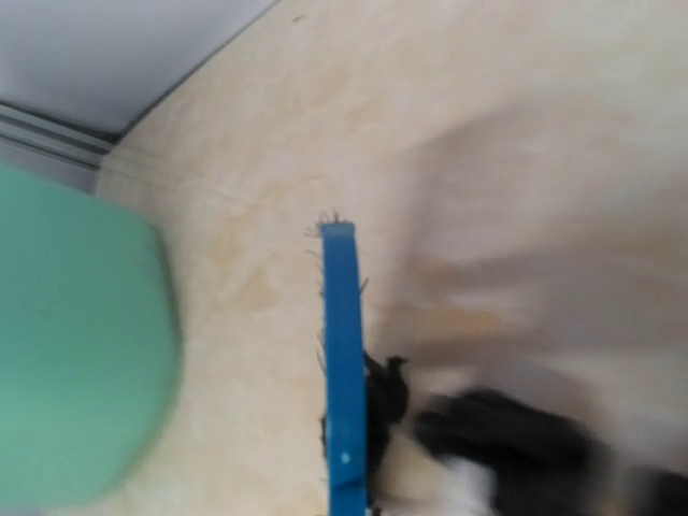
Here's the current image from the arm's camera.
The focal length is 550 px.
> Of the two, the surface at <638, 77> and the surface at <215, 242>, which is closest to the camera?
The surface at <638, 77>
> How far apart are the surface at <277, 460> and the surface at <489, 77> in real space, point to point?
17.5 cm
> How long would a straight line from the surface at <215, 242> to the surface at <73, 92> be?
31.5 cm
> The surface at <73, 92> is further than the surface at <239, 295> by how much?
22.6 cm
> Along the viewing direction, how far away is the surface at <277, 460>?
22.5 cm
